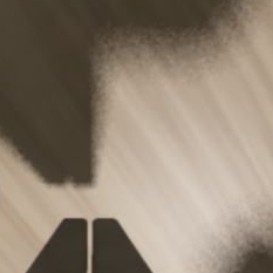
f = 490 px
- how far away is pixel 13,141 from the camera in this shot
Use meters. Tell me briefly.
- Around 0.141 m.
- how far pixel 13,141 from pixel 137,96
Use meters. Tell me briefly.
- Close to 0.039 m.
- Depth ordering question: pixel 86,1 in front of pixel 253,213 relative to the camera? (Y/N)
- Y
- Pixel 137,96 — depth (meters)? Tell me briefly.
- Pixel 137,96 sits about 0.139 m away.
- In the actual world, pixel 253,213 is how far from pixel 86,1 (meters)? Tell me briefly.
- It comes to 0.085 m.
